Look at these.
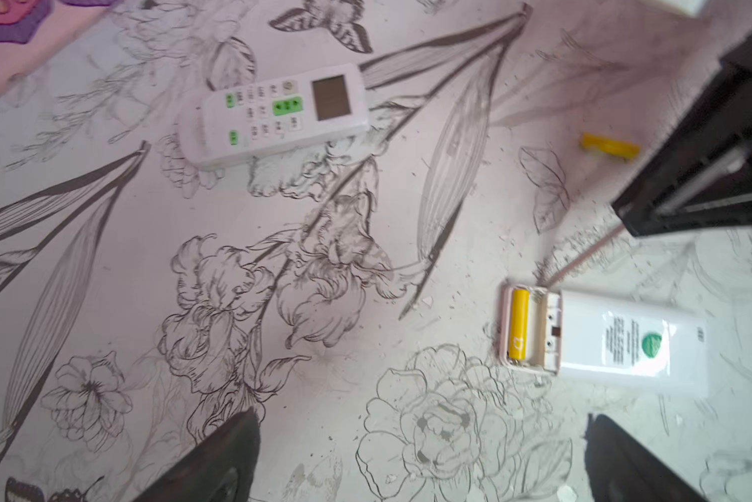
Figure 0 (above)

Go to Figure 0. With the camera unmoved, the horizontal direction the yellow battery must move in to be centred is left.
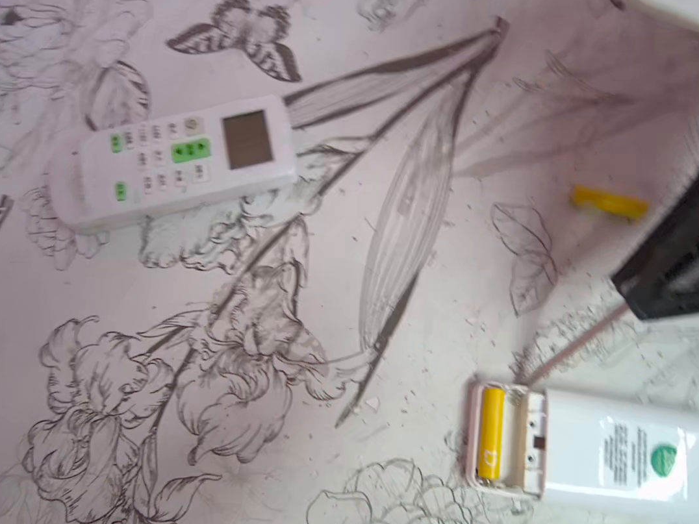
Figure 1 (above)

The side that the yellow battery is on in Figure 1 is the right.
